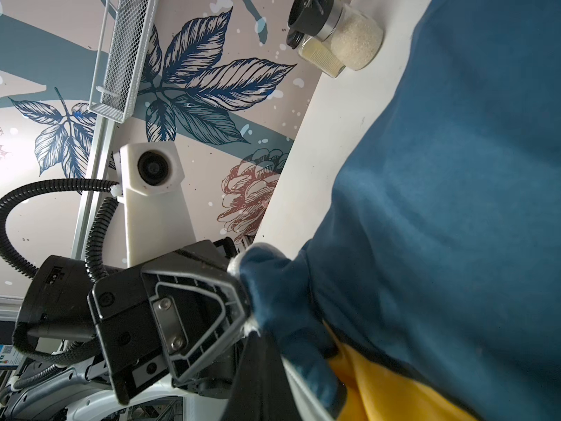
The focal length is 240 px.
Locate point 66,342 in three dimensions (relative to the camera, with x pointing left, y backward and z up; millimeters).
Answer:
(162, -164, -93)

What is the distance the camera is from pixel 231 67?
500mm

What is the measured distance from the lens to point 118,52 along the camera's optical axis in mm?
384

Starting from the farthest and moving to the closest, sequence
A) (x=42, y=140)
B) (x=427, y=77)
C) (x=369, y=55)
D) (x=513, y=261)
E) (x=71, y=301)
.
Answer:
(x=42, y=140) → (x=369, y=55) → (x=71, y=301) → (x=427, y=77) → (x=513, y=261)

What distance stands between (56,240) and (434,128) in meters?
0.703

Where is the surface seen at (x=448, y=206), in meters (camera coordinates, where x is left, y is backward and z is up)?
(-0.053, -0.080, 0.001)

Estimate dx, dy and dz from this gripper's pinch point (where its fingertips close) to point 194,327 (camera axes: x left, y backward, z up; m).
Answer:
(0.038, -0.025, -0.007)

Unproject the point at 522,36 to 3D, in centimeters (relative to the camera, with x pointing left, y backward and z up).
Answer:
(-7.1, -7.6, 4.8)

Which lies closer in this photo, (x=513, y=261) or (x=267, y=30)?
(x=513, y=261)

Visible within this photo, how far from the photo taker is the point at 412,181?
90 mm

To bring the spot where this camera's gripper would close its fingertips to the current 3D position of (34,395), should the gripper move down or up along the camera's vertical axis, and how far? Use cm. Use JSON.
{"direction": "down", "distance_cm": 14.0}

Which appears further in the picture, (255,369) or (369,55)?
(369,55)

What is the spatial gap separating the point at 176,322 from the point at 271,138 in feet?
1.684

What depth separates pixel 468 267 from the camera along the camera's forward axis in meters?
0.078

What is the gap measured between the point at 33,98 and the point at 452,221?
0.636m

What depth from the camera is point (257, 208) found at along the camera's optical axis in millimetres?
643

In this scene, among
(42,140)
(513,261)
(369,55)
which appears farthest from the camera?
(42,140)

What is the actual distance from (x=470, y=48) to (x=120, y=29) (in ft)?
1.654

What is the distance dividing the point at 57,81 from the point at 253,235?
0.519 m

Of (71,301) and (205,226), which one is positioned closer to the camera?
(71,301)

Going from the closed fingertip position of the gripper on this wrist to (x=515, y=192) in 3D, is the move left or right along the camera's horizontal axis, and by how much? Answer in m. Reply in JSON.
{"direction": "right", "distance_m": 0.069}

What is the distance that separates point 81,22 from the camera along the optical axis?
38.1cm

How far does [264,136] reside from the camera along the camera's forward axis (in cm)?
57.7

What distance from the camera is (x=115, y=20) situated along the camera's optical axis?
1.251ft

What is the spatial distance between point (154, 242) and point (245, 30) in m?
0.500

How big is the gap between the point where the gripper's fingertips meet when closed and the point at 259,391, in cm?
3.1

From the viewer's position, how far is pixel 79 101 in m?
0.422
